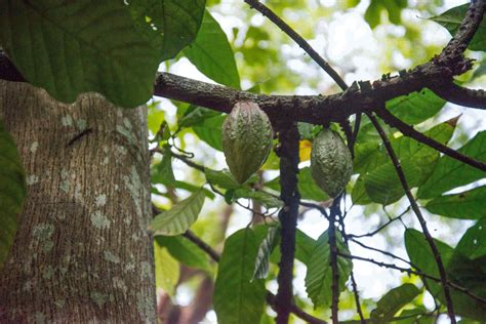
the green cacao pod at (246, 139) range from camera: 154.3cm
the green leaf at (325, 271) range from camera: 192.9cm
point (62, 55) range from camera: 136.5cm
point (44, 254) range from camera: 150.9cm
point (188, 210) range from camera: 203.4cm
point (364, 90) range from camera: 154.8cm
